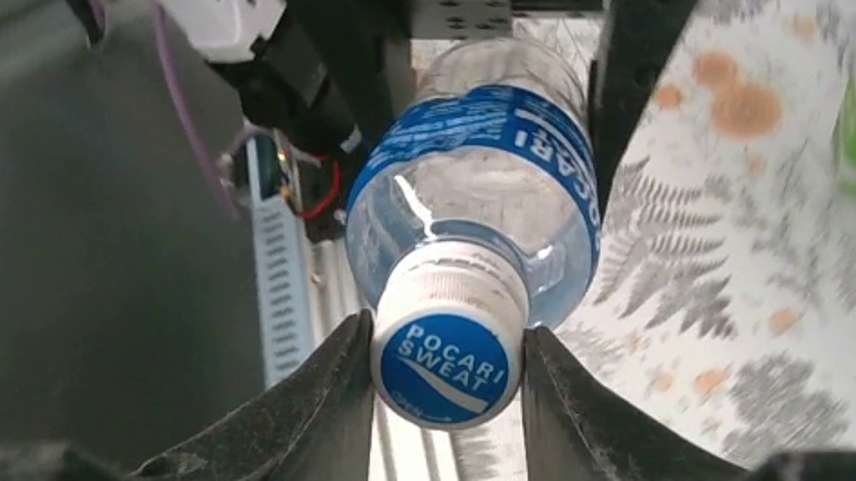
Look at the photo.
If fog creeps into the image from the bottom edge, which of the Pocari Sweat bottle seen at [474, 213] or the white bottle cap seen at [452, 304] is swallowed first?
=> the white bottle cap
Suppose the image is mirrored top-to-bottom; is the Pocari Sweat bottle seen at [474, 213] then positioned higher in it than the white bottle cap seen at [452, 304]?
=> no
